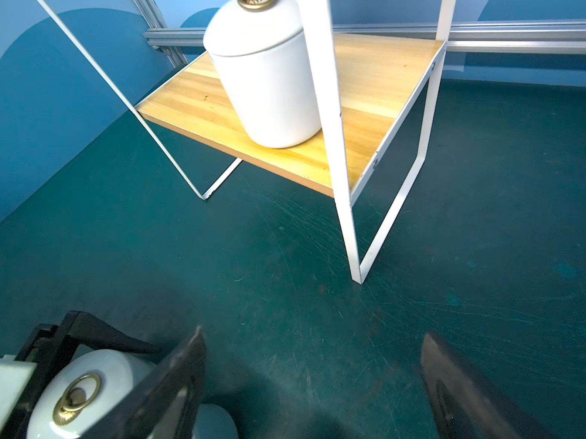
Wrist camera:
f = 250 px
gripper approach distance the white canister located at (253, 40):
111 millimetres
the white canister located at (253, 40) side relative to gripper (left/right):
left
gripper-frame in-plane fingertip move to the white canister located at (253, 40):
left by 33 millimetres, then up by 107 millimetres
